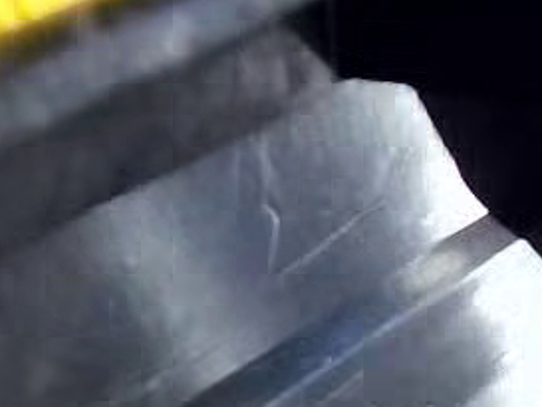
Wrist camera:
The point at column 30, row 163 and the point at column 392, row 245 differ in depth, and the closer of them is the point at column 30, row 163.
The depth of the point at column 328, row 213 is 9.3 cm.
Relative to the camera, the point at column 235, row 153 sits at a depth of 8.3 cm.
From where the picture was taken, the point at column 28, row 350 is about 8.2 cm away.
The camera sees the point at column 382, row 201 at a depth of 9.5 cm.
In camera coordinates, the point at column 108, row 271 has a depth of 8.2 cm.
